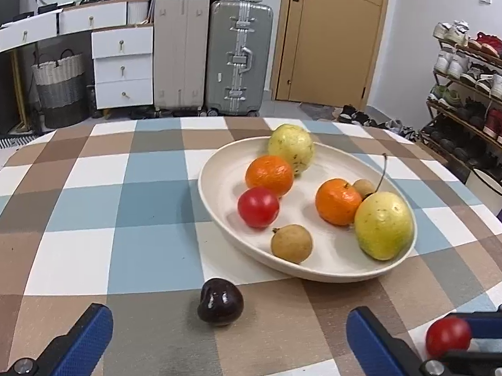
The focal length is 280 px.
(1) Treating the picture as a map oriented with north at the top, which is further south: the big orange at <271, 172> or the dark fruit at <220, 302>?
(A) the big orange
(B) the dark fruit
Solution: B
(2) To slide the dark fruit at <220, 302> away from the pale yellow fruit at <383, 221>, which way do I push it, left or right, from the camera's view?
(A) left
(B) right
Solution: A
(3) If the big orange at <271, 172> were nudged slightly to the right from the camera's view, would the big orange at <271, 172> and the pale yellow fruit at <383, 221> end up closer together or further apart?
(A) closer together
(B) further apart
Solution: A
